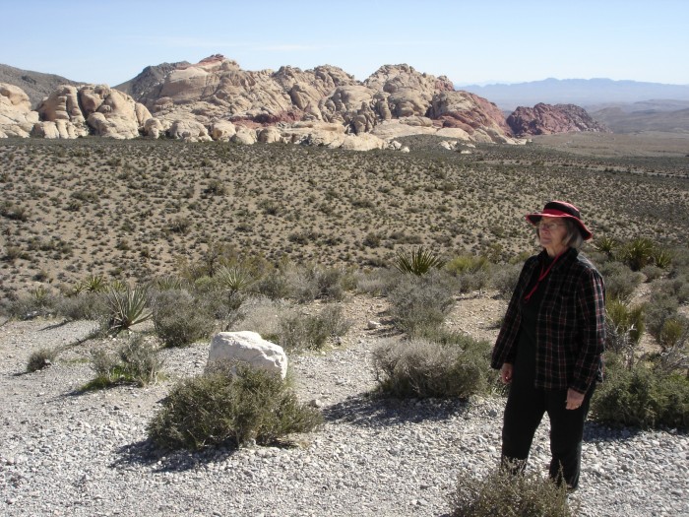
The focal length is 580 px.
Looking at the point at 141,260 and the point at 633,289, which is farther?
the point at 141,260

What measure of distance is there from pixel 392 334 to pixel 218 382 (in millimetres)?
4514

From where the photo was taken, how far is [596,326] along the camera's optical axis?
331 cm

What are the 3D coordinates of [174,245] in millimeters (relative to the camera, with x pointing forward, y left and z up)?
(28625, 8336, 628)

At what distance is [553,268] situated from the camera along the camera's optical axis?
11.3ft

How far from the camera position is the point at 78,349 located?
29.2 feet

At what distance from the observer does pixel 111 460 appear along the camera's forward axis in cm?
473

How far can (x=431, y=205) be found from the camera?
37.8 metres

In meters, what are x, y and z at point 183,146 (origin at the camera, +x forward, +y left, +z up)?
(48.00, 13.25, 9.24)

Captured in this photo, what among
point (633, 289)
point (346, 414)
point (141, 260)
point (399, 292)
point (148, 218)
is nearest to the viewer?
point (346, 414)

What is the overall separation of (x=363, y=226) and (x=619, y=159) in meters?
57.6

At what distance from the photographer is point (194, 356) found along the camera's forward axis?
7859 millimetres

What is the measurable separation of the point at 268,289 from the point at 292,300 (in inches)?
24.8

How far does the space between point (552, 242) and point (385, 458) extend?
7.44 ft

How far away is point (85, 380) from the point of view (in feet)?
23.4

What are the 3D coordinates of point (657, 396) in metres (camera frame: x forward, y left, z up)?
(4.97, -2.67, -1.18)

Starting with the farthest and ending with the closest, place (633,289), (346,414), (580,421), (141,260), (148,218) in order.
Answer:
(148,218)
(141,260)
(633,289)
(346,414)
(580,421)

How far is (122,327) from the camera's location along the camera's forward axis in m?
9.97

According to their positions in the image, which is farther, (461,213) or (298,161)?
(298,161)

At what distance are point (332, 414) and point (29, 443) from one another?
2.72 m

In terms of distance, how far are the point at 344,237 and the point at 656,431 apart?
26.9 m

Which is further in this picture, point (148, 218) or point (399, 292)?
point (148, 218)

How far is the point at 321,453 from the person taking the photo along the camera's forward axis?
4.77 metres
